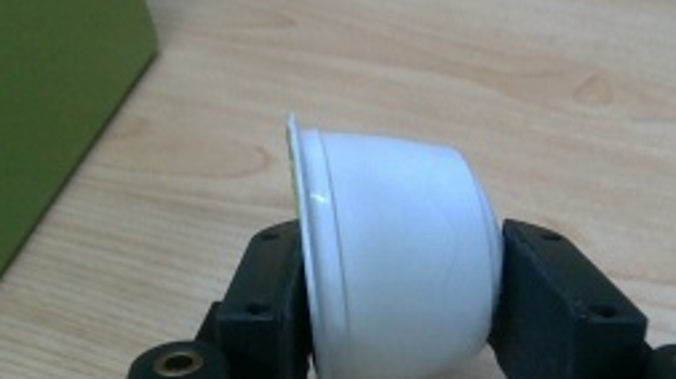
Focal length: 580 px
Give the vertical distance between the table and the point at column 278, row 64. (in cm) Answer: 0.0 cm
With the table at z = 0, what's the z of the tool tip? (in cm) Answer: 3.3 cm
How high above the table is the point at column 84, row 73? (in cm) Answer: 2.0 cm
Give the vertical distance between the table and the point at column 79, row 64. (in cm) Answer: 2.3 cm
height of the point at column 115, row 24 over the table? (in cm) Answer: 2.3 cm
